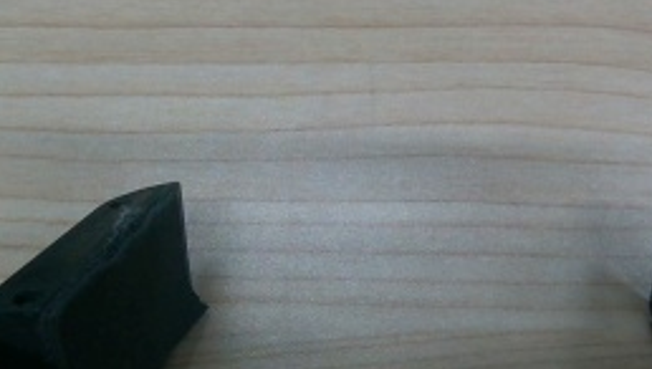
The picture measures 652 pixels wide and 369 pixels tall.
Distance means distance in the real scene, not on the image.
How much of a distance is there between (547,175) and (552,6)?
0.152 feet

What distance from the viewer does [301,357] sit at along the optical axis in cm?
9.3

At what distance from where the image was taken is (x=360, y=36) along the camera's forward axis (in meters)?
0.125

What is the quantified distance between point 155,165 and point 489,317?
0.232 ft

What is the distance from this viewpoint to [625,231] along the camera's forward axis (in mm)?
100

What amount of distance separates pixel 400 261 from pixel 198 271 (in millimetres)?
37

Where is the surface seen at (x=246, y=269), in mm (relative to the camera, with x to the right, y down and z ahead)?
(-14, 16, 101)

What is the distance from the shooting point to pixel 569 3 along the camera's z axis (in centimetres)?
12.6

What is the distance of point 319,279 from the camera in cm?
10.0

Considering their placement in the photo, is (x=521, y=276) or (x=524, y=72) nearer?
(x=521, y=276)

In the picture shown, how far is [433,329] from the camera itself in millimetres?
94

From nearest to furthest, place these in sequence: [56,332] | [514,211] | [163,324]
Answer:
1. [56,332]
2. [163,324]
3. [514,211]

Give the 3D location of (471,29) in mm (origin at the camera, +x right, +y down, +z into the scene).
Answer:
(34, -36, 124)

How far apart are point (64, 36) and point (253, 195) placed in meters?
0.062

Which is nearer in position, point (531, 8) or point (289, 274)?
point (289, 274)

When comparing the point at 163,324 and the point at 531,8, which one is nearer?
the point at 163,324

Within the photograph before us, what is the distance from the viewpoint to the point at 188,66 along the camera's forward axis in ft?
0.406

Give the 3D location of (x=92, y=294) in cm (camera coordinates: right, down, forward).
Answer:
(-2.7, 1.3, 6.6)

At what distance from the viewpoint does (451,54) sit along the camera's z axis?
0.398 ft

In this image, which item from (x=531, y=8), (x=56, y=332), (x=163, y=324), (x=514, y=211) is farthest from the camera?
(x=531, y=8)

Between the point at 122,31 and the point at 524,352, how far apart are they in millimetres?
110

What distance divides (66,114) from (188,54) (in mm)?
28

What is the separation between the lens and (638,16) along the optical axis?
4.86 inches
